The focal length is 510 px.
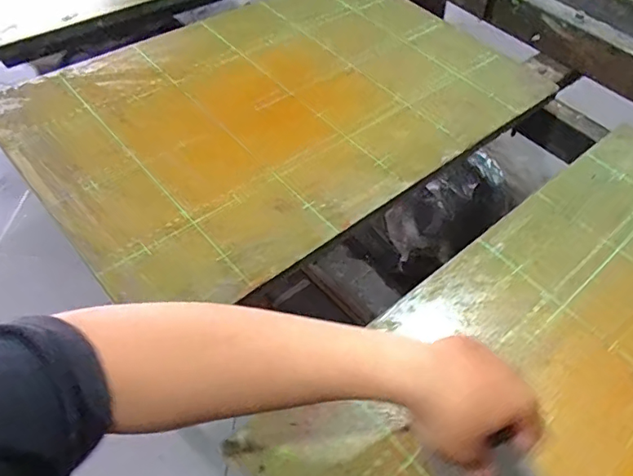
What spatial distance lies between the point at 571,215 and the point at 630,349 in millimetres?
149

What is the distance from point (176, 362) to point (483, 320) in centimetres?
27.6

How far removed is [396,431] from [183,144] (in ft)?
1.22

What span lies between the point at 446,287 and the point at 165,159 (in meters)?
0.32

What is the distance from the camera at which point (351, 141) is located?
57.8 centimetres

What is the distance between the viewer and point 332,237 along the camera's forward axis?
496 millimetres

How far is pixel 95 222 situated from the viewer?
1.610 ft

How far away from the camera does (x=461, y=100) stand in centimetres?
63.4

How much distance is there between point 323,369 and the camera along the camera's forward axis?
11.03 inches

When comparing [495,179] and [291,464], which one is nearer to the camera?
[291,464]

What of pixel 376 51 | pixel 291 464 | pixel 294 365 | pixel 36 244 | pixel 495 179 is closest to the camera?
pixel 294 365

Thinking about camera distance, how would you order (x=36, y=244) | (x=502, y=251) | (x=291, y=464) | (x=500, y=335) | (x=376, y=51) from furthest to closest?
(x=36, y=244) > (x=376, y=51) > (x=502, y=251) > (x=500, y=335) > (x=291, y=464)

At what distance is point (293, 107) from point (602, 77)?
1.408ft

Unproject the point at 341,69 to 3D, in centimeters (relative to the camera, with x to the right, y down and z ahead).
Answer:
(3.2, -21.7, 66.4)

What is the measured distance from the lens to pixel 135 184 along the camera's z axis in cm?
52.4

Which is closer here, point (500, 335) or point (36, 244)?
point (500, 335)

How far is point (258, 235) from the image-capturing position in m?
0.49

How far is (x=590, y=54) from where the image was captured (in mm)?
692

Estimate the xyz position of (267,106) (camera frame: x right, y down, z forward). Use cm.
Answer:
(-5.7, -15.5, 60.9)

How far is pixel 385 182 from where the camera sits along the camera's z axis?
21.28 inches

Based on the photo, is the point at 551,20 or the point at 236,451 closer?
the point at 236,451

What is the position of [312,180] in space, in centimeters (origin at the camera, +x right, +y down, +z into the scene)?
(-0.4, -6.0, 53.7)

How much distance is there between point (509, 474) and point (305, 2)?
26.31 inches
